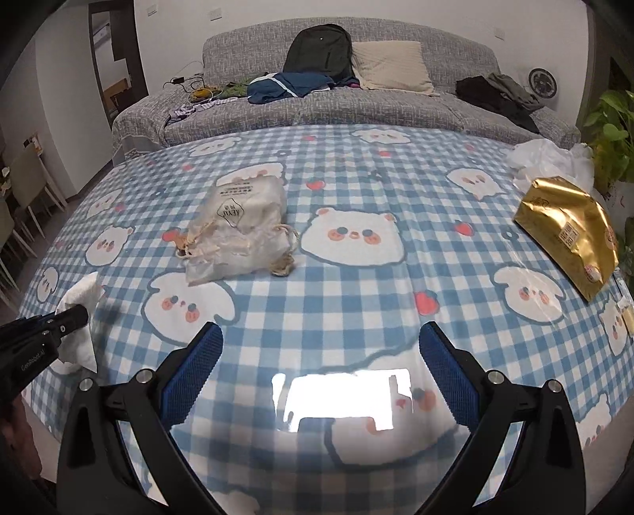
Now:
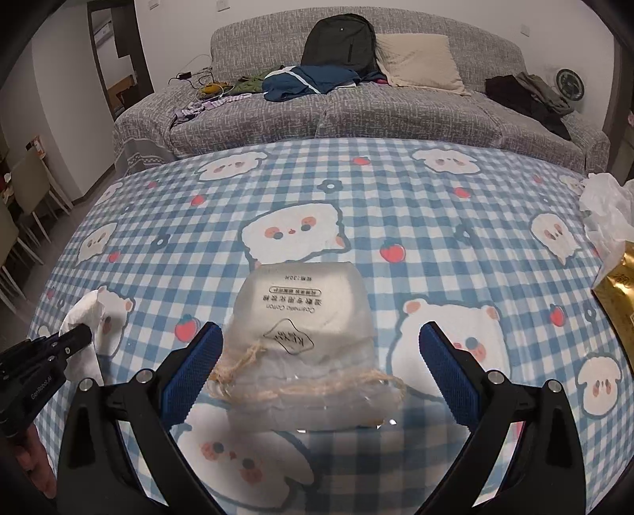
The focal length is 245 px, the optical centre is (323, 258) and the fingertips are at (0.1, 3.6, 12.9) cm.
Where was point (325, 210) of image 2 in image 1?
[275, 166]
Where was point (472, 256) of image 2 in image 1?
[379, 186]
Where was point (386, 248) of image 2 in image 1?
[311, 182]
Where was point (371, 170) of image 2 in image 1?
[315, 143]
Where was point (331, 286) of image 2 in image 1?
[260, 184]
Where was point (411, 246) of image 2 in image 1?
[331, 181]
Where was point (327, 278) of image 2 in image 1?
[258, 181]
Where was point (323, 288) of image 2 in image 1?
[255, 185]
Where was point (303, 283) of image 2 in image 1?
[244, 184]
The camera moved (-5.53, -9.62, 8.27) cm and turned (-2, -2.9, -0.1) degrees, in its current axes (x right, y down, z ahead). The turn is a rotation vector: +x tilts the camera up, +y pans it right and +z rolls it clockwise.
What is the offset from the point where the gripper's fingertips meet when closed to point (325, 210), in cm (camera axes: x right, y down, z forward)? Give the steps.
Match in image 1: (275, 166)
Lens distortion: too large to triangulate
Depth by eye ≈ 24.9 cm
Right of the camera = (x − centre x) × depth ÷ focal length = (325 − 323) × 24.9 ÷ 245 = 0.2 cm
Down from the camera = (y − centre y) × depth ÷ focal length = (210 − 258) × 24.9 ÷ 245 = -4.9 cm
Offset = (right, down, depth) − fingertips = (0.2, -4.9, 24.9) − (0.1, 3.6, 12.9) = (0.1, -8.5, 12.0) cm
Would the fingertips close on that exact spot? no
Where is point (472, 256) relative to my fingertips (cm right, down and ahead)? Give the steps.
Match in image 1: (379, 186)
Lens distortion: too large to triangulate
Depth by eye ≈ 19.8 cm
Right of the camera ≈ 13.9 cm
Down from the camera ≈ -0.2 cm
Offset = (right, down, depth) − fingertips = (13.9, -0.2, 19.8) − (0.1, 3.6, 12.9) = (13.8, -3.8, 6.9) cm
Would the fingertips close on that exact spot? no
